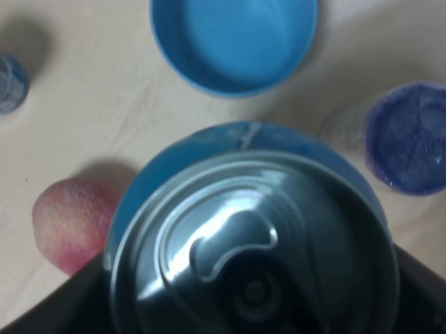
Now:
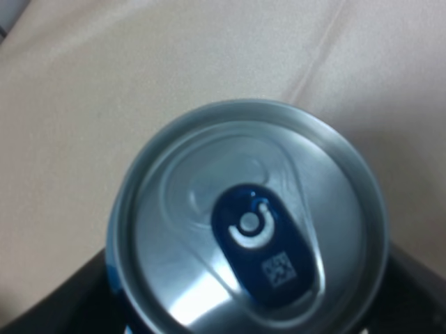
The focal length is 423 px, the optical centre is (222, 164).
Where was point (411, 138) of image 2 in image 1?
out of view
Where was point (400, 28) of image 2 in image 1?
out of view
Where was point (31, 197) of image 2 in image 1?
out of view
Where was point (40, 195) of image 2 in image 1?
out of view
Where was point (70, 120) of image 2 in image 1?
out of view
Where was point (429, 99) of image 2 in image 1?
out of view
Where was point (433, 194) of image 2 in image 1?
out of view
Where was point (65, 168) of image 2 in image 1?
out of view
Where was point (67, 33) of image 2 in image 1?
out of view
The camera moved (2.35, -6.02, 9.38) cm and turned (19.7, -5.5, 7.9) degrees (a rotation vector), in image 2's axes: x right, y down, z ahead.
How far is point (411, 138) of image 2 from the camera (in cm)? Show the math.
In image 1: out of view, so can't triangulate
Estimated depth: about 27.2 cm
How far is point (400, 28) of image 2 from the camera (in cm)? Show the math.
In image 1: out of view, so can't triangulate
Estimated depth: about 29.1 cm
